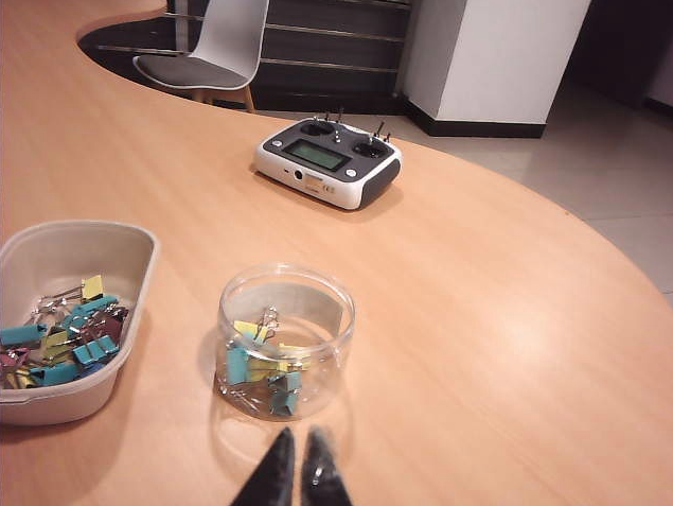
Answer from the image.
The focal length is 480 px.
distance from camera to pixel x=657, y=21? [meters]
4.55 m
Which is nearest the camera out of pixel x=422, y=223 and pixel x=626, y=136?
pixel x=422, y=223
Between pixel x=142, y=39 and pixel x=422, y=223, how far is it? [meters]
2.91 m
